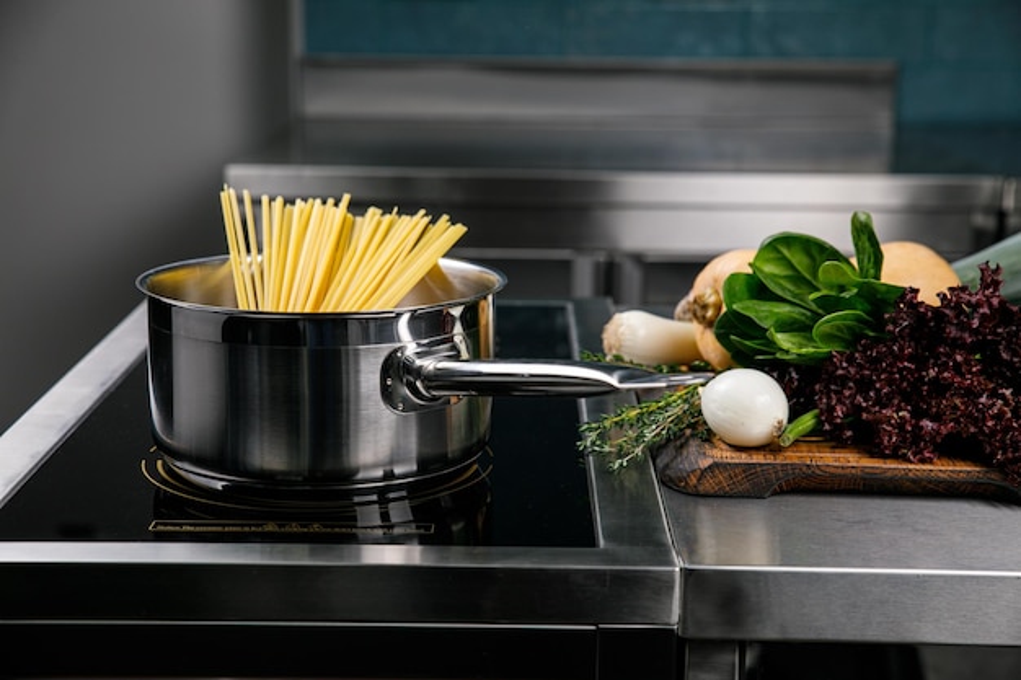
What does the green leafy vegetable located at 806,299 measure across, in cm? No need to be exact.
11 cm.
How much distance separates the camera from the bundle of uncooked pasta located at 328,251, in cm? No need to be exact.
117 cm.
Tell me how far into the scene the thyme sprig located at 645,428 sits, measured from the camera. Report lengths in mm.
1192 mm.
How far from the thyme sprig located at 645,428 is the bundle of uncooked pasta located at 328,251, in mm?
214 mm.
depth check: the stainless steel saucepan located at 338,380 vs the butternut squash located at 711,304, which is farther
The butternut squash.
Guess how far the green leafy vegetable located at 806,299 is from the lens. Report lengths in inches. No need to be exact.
48 in.
